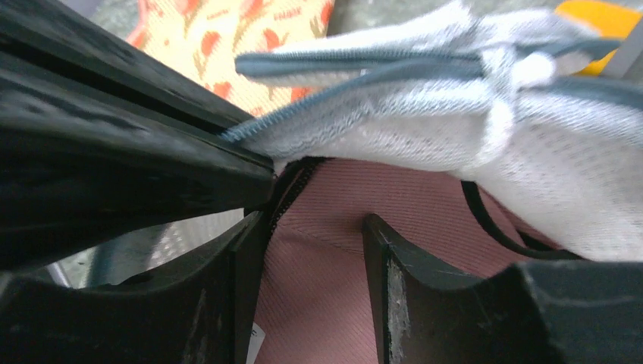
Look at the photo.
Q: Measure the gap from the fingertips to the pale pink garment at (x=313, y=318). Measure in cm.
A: 4.2
